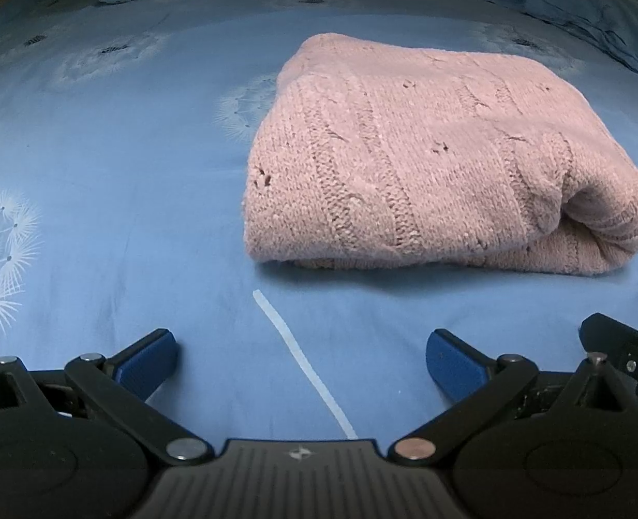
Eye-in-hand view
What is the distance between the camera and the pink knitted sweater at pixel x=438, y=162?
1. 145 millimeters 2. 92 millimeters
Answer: 1. 145 millimeters
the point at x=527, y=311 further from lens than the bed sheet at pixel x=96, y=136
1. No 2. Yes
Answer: 1. No
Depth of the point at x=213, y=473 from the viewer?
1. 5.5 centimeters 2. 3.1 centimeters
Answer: 1. 5.5 centimeters
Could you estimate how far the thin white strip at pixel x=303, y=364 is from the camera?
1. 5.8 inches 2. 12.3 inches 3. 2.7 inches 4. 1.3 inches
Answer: 1. 5.8 inches
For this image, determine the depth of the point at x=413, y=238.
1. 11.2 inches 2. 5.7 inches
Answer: 2. 5.7 inches
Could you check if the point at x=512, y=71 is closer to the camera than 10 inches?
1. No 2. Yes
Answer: 2. Yes
